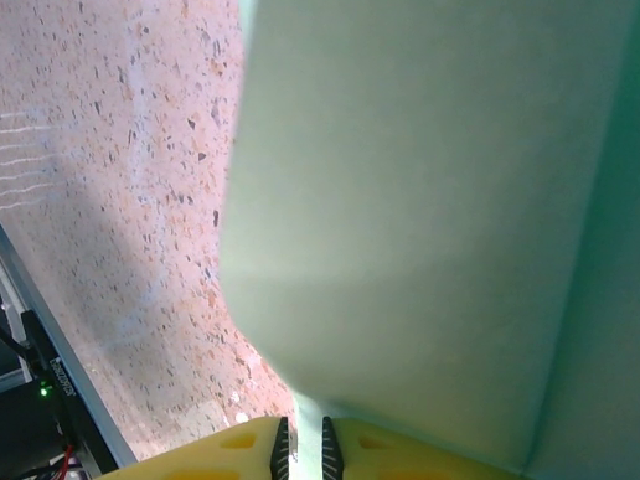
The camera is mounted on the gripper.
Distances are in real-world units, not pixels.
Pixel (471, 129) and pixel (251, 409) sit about 93 mm from each other.
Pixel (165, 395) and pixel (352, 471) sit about 135 mm from each other.
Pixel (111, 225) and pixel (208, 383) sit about 74 mm from each other.
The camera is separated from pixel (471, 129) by 66 mm.
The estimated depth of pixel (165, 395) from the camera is 182 mm.
